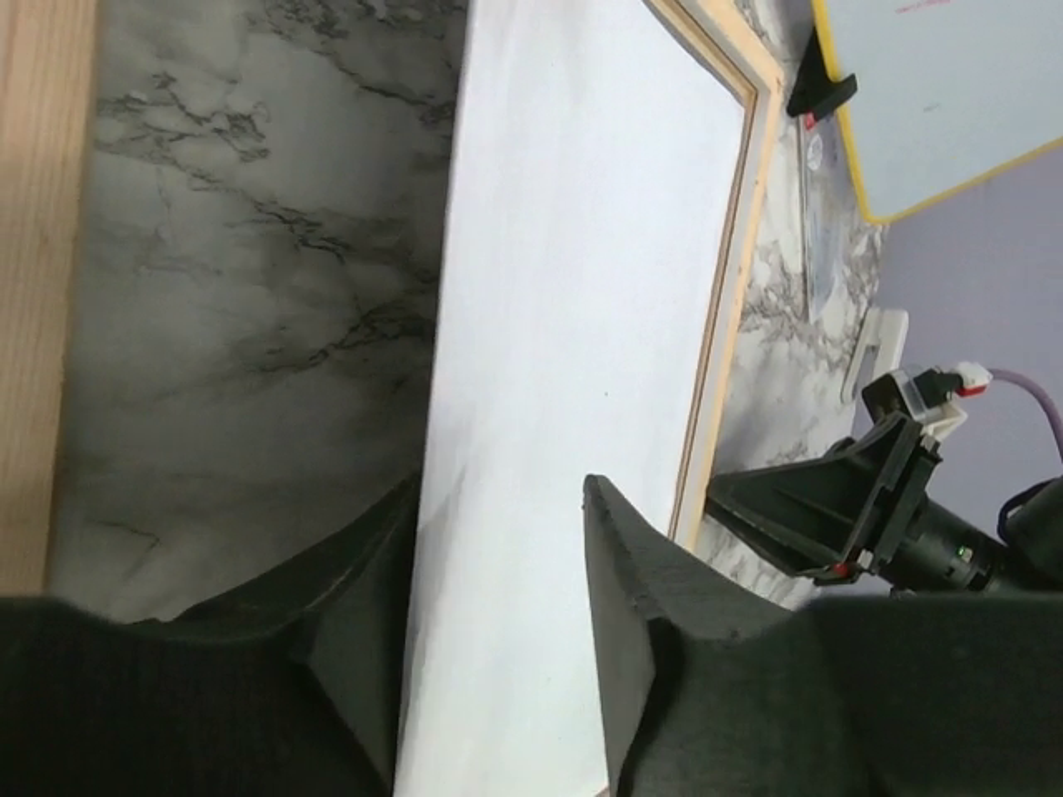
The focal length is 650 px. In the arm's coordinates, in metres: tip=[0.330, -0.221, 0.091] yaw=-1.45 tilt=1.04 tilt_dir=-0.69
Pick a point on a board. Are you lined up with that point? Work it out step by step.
Board: at (618, 120)
Where the gripper would land if lowered vertically: (318, 430)
Gap right in the picture ≈ 0.138 m
Gap up in the picture ≈ 0.105 m
Picture right, in the arm's axes = (cos(yaw), sin(yaw)) = (cos(-1.45), sin(-1.45)) = (0.121, -0.993)
Picture up, in the arm's axes = (-sin(yaw), cos(yaw)) = (0.993, 0.121)
Move = gap right · picture right + gap up · picture up = 0.138 · (0.121, -0.993) + 0.105 · (0.993, 0.121) = (0.121, -0.124) m
New position = tip + move = (0.330, -0.221) + (0.121, -0.124) = (0.451, -0.345) m
Length of the move = √(0.121² + (-0.124)²) = 0.173 m
Lined up (within 0.02 m)? 0.173 ≥ 0.02, so no
